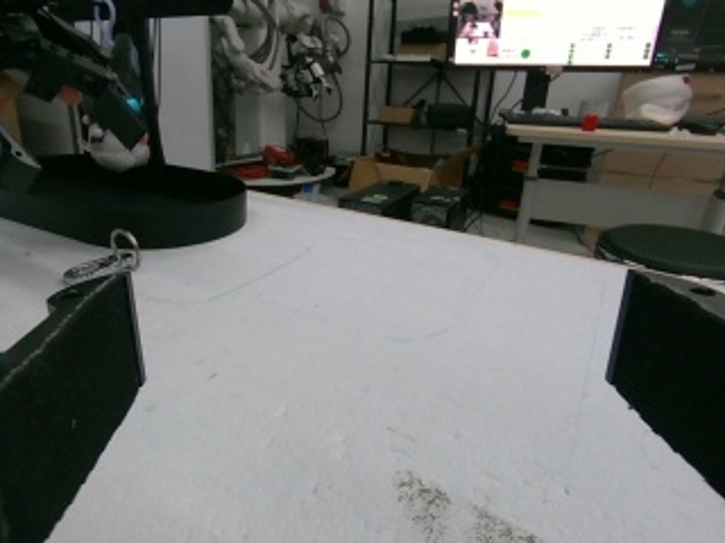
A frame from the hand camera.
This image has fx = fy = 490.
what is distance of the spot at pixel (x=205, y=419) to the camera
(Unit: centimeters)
Its depth is about 19.4 centimeters.
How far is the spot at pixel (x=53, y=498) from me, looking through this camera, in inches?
2.4 inches, roughly.
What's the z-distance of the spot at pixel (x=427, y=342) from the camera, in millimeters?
Depth: 263 millimeters.
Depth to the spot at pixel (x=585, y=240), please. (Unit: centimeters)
244.2 centimeters from the camera.
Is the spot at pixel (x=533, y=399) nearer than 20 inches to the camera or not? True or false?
True
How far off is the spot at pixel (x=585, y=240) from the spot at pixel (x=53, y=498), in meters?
Approximately 2.629 meters.
